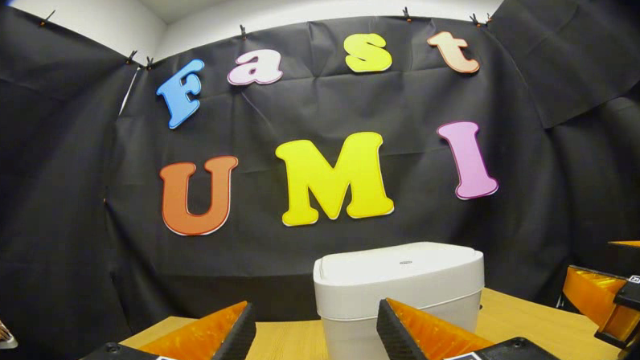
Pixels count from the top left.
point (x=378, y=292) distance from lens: 0.199 metres
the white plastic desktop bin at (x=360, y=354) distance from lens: 0.192 metres
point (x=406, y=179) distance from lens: 0.730 metres
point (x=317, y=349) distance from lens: 0.456 metres
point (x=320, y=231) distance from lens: 0.702 metres
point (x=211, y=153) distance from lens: 0.791 metres
